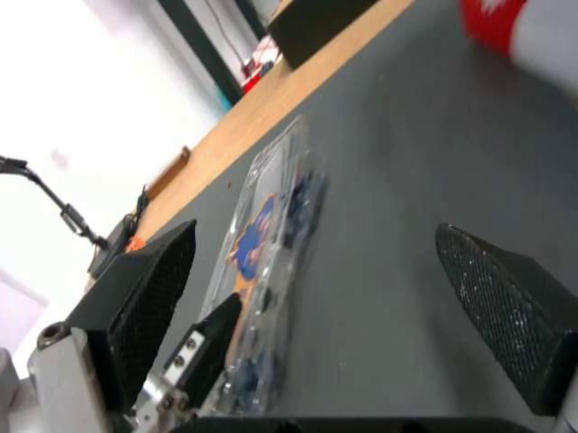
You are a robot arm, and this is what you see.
Q: How far is pixel (84, 58) from me, looking through this camera, in centimeters? A rough figure will do. Number only.
A: 63
Q: Assess if pixel (118, 389) is at a larger distance from the camera than pixel (41, 128).
A: nope
Q: What distance separates pixel (407, 116) from the camera, in centimeters? A rough figure will do. Number only.
A: 27
